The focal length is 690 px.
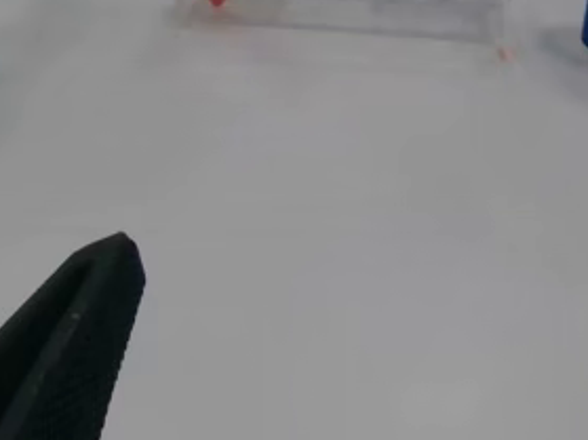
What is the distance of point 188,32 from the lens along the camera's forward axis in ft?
1.701

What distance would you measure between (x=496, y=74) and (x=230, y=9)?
20.6cm

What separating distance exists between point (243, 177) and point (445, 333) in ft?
0.483

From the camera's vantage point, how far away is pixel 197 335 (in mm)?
290

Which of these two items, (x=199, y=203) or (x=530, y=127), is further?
(x=530, y=127)

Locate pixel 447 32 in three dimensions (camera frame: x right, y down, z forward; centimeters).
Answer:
(11.7, -14.0, 52.2)

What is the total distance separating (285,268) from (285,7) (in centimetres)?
28.6

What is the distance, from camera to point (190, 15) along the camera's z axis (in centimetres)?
54.0

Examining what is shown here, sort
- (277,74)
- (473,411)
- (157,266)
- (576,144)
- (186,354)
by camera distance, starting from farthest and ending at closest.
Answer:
1. (277,74)
2. (576,144)
3. (157,266)
4. (186,354)
5. (473,411)

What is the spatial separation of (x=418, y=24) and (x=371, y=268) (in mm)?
273

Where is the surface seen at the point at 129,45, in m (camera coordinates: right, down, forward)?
(-0.113, -0.120, 0.502)

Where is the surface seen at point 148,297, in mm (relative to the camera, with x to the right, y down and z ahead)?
(-63, 35, 307)

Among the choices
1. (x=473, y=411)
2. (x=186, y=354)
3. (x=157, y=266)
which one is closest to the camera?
(x=473, y=411)

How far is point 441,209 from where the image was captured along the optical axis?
357 mm

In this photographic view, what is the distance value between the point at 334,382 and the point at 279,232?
0.097 metres

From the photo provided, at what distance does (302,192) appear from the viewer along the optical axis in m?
0.368

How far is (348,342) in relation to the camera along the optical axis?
285mm

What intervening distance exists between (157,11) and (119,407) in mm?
367

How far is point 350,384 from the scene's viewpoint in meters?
0.268

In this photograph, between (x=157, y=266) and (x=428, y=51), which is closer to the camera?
(x=157, y=266)

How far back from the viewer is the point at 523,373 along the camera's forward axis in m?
0.270

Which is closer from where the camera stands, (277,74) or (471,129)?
(471,129)

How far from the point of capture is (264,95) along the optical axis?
0.449m
